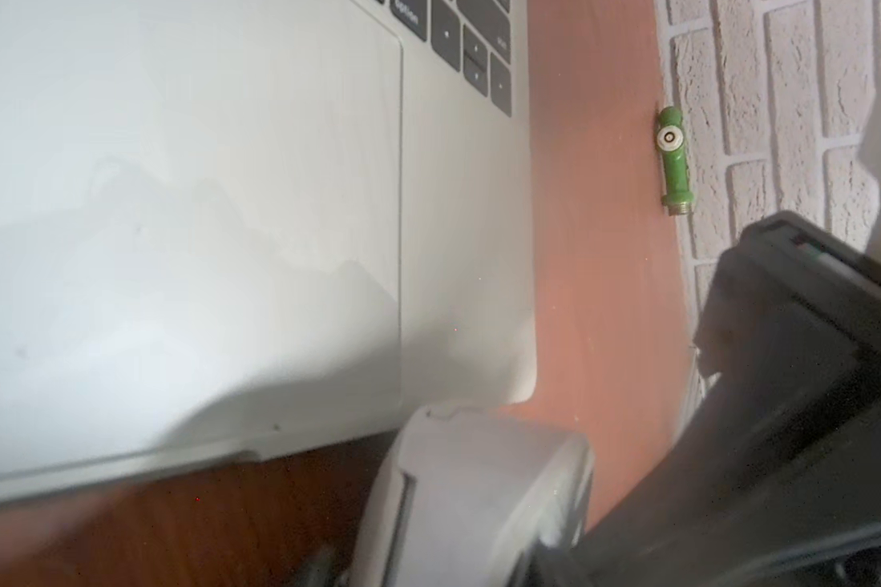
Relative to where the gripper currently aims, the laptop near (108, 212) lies 1.8 inches left and 2.3 inches up.
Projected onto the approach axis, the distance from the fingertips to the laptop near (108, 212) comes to 0.3 inches.
